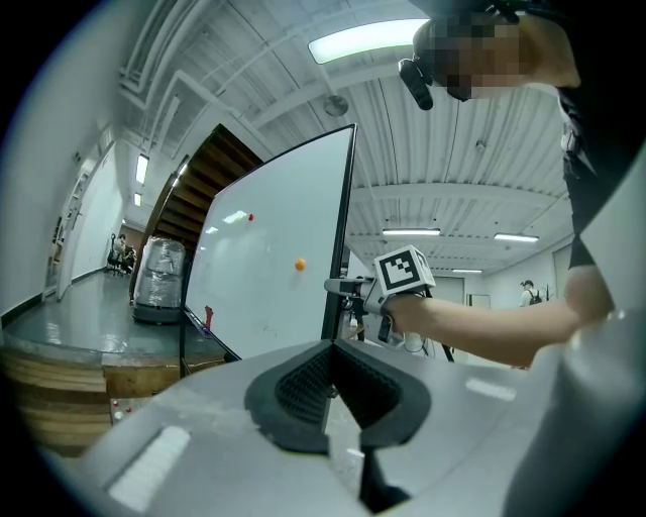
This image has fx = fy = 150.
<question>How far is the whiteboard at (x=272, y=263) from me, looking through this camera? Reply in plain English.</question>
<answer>Estimated at 0.45 meters.</answer>
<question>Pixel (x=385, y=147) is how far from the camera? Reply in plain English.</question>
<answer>1.54 meters.</answer>
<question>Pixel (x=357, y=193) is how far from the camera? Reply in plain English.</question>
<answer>It's 2.36 meters away.</answer>
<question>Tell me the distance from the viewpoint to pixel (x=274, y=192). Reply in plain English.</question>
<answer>It's about 0.56 meters away.</answer>
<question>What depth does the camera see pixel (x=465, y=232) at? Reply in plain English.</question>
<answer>It's 2.76 meters away.</answer>
